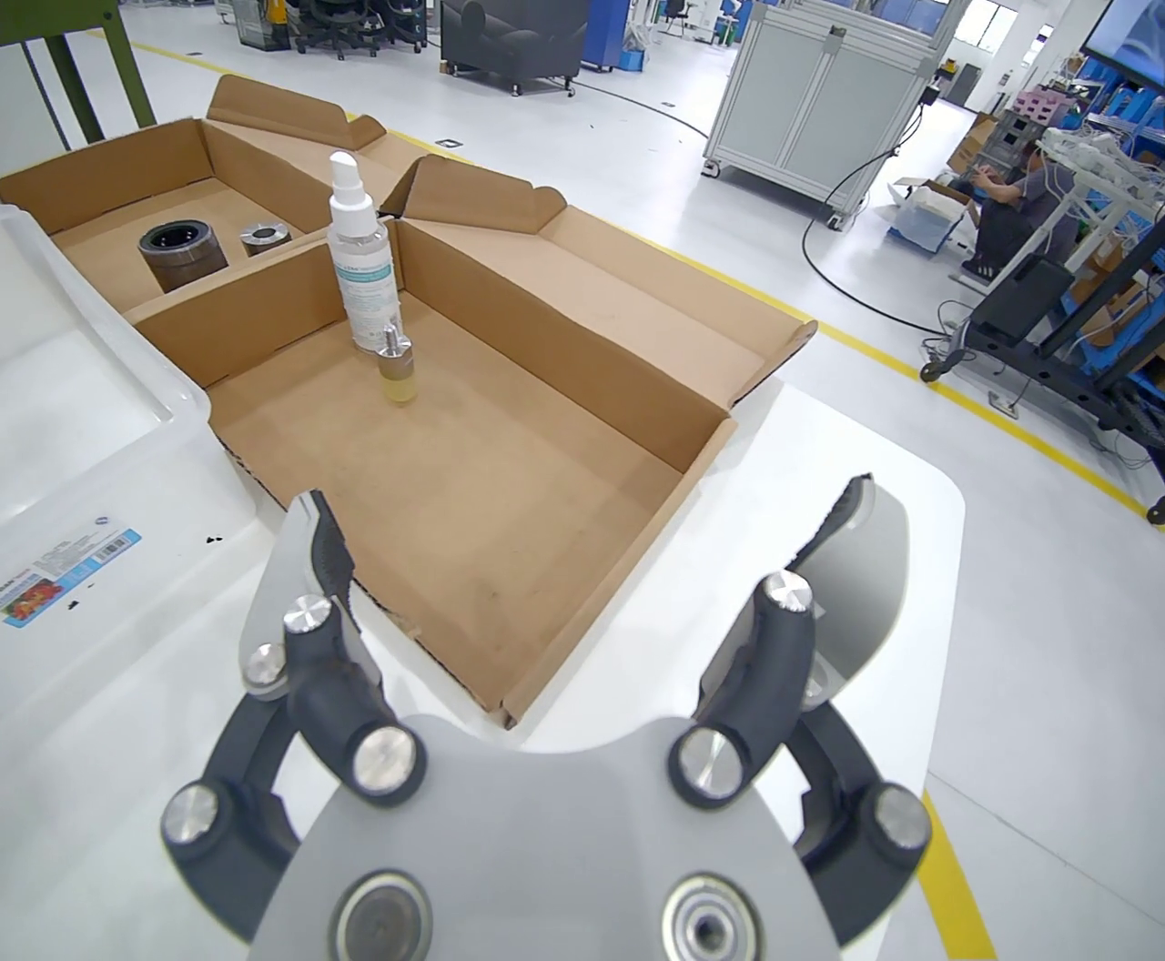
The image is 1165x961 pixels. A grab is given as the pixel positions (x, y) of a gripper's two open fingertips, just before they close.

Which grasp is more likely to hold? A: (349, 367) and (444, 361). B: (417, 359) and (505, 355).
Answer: A

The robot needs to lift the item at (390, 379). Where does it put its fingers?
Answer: [[366, 374], [429, 366]]

